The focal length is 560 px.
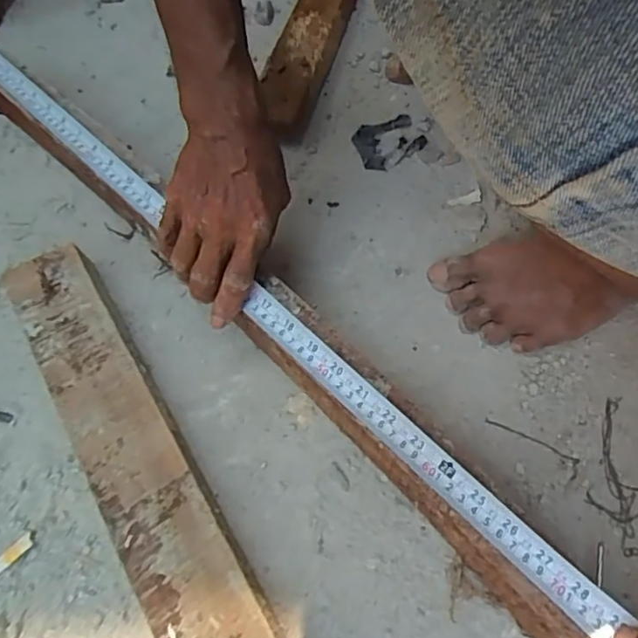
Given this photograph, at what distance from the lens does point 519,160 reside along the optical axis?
0.143 m

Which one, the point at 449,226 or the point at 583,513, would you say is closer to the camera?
the point at 583,513

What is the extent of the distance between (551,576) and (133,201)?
1.393 feet

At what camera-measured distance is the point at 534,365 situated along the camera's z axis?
45.5 centimetres

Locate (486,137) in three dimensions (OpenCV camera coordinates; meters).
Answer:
(0.046, -0.050, 0.143)

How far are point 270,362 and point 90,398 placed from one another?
132 mm

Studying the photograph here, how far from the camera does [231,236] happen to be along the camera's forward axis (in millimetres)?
421

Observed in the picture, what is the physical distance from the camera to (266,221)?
1.370 ft

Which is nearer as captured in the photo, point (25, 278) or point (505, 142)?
point (505, 142)

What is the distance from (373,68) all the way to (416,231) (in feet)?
0.747

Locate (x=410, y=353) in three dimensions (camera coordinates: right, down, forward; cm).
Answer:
(8.2, 2.7, 48.3)

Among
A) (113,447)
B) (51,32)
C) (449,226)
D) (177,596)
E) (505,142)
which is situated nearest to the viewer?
(505,142)

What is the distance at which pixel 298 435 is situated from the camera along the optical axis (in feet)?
1.553

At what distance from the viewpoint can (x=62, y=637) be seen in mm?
456

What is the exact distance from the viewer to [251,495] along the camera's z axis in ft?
1.515

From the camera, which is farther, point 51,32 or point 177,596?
point 51,32

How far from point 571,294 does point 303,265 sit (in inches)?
9.47

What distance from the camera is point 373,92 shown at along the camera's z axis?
0.606m

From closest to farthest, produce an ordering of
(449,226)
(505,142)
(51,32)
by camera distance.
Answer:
1. (505,142)
2. (449,226)
3. (51,32)

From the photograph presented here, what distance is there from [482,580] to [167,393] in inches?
11.06

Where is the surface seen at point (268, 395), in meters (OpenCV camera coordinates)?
(-0.035, 0.057, 0.490)

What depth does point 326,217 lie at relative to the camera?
1.802ft

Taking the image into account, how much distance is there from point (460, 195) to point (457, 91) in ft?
1.339
